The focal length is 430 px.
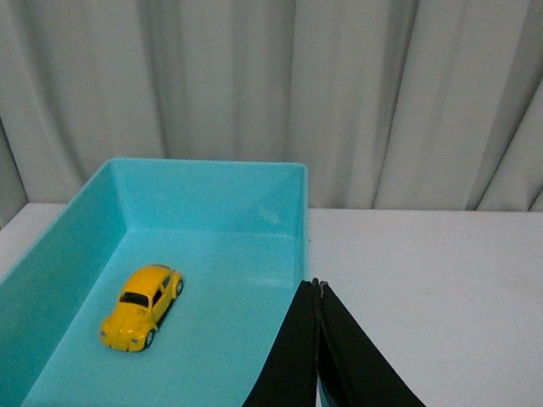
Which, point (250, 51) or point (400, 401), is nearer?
point (400, 401)

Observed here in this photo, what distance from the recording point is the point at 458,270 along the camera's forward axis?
1.651ft

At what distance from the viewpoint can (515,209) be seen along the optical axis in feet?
1.98

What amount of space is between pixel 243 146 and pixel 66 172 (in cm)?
24.6

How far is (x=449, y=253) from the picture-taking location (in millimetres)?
529

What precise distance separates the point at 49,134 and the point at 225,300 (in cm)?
31.5

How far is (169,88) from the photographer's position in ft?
1.69

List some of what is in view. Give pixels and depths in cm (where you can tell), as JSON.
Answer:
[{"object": "teal bin", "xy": [204, 175]}, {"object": "beetle", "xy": [142, 306], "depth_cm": 39.3}]

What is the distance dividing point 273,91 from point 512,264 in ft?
1.17

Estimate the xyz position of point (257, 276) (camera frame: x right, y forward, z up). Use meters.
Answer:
(-0.016, 0.484, -0.082)

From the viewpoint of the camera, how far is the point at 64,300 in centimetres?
40.6

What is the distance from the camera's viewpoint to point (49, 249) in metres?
0.38

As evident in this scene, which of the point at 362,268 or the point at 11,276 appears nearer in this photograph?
the point at 11,276

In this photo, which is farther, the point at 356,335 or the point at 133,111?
the point at 133,111

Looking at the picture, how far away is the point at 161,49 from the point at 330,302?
0.47 m

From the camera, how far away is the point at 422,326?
0.43 metres

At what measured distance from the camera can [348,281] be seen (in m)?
0.48

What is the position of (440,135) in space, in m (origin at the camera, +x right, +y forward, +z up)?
(0.210, 0.528, 0.085)
